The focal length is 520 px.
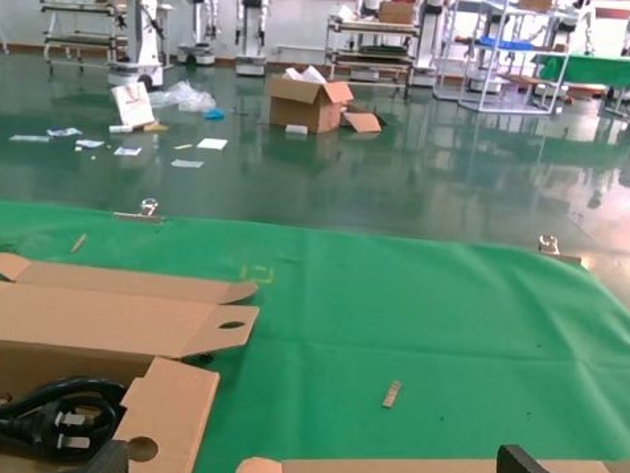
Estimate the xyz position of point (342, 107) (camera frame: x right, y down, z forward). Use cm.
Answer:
(22.3, -106.4, 430.1)

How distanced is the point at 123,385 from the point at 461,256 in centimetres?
47.4

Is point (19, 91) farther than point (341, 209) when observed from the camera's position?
Yes

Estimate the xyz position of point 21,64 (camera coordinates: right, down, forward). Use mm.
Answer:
(-3177, -1870, 5366)

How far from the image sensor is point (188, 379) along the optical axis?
36.6cm

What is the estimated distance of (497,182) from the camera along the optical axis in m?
3.351

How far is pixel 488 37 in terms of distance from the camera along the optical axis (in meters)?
4.836

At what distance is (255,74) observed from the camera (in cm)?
576.1

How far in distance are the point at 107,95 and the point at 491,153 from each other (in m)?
3.328

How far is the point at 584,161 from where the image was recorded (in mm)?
3885

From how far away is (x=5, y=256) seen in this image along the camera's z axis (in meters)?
0.588

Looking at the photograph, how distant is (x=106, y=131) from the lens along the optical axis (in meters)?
3.719

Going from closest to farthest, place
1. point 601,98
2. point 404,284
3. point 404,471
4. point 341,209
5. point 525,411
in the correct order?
point 404,471 < point 525,411 < point 404,284 < point 341,209 < point 601,98

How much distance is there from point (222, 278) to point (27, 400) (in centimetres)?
28.3

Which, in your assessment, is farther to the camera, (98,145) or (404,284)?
(98,145)

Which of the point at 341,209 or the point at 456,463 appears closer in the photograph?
the point at 456,463

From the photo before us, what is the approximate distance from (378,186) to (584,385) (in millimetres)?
2733

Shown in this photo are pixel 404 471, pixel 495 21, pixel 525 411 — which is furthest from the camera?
pixel 495 21

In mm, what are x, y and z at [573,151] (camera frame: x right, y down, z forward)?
(1986, -656, 4091)

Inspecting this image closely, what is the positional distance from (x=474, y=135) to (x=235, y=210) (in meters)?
2.427

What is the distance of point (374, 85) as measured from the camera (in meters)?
5.752

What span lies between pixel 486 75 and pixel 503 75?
0.183m

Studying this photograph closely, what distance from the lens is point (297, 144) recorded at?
149.92 inches
